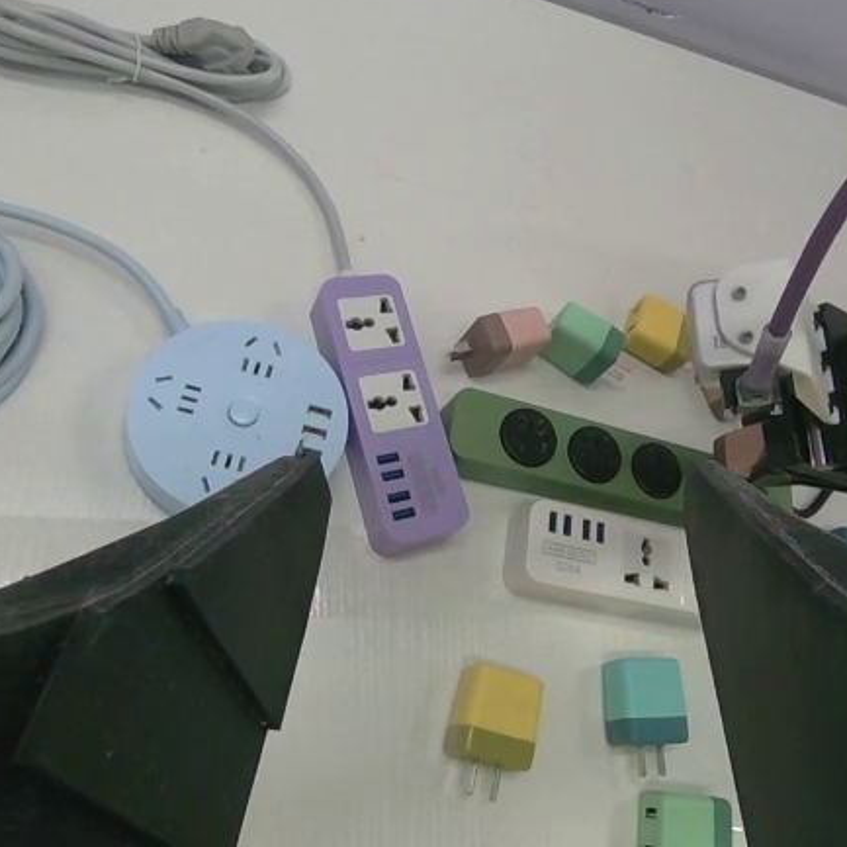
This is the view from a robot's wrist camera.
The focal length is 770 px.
* **lateral correction for the round blue socket (m; use signs: + is right):** -0.15
* **the white power strip @ (x=574, y=554) offset left or right (m; count right as positive):** +0.03
* **TCP to the round blue socket along tool axis (m):** 0.16
* **L/R of the yellow plug @ (x=495, y=711) w.r.t. gripper:** left
